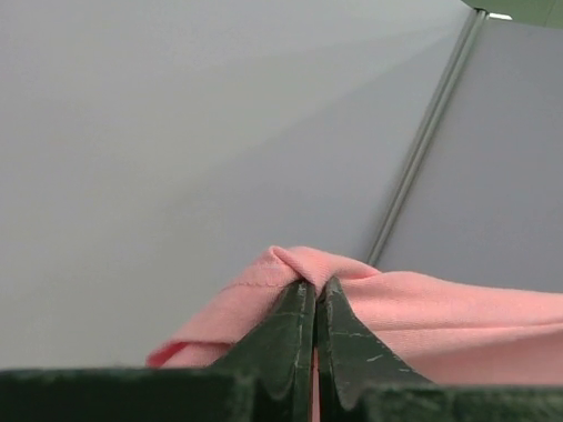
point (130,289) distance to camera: 91.4cm
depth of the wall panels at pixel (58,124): 73.4cm
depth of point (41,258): 80.3cm
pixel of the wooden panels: no wooden panels in view
